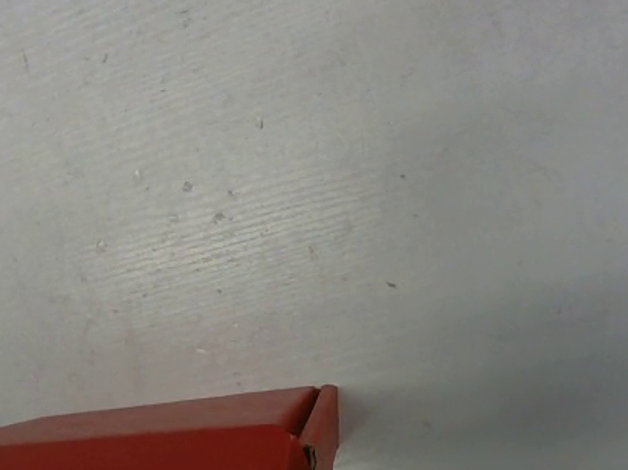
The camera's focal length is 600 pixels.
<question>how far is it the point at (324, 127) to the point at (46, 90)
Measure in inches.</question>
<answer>4.5 in</answer>
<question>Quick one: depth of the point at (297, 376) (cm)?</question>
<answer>22.1 cm</answer>
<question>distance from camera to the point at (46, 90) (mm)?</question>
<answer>239 mm</answer>
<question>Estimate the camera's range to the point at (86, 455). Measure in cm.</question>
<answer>14.6 cm</answer>
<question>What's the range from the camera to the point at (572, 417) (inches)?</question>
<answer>8.3 in</answer>
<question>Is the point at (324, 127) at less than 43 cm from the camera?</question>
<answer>Yep</answer>
